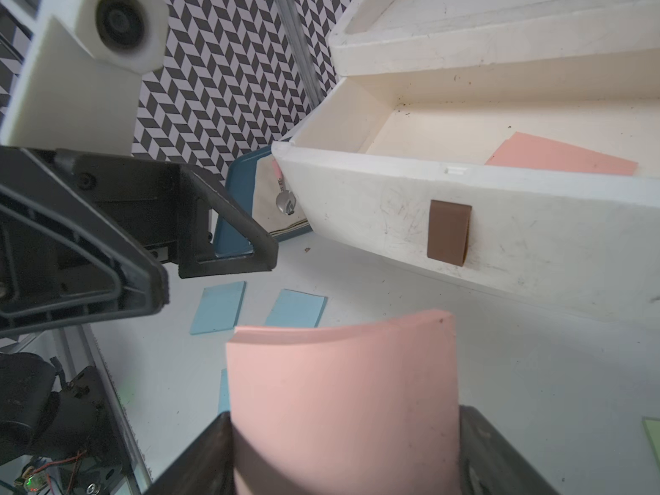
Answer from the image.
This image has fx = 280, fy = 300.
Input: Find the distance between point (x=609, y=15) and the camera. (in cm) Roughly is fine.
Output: 14 centimeters
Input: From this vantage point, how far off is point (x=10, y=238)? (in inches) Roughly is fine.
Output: 4 inches
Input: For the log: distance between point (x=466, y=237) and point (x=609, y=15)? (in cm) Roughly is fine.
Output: 12 centimeters
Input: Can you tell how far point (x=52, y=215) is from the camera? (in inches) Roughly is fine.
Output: 4 inches
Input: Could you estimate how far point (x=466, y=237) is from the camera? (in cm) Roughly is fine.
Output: 15 centimeters
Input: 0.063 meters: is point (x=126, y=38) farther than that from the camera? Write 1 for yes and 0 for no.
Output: 1
